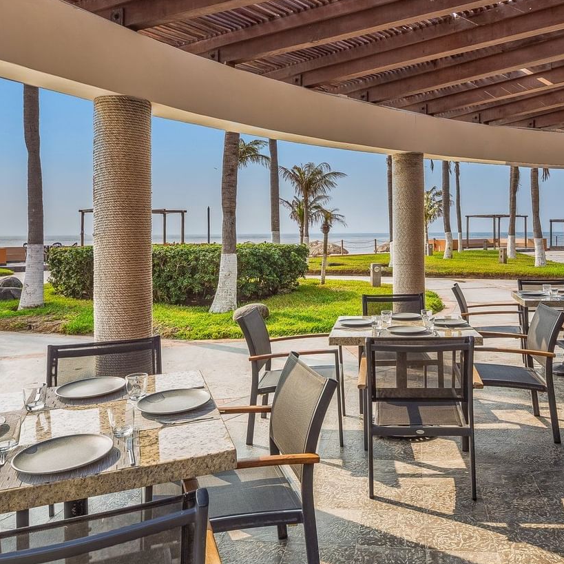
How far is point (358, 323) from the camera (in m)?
3.76
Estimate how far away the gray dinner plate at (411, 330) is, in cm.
340.6
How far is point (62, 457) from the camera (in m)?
1.62
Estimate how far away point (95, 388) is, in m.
2.28
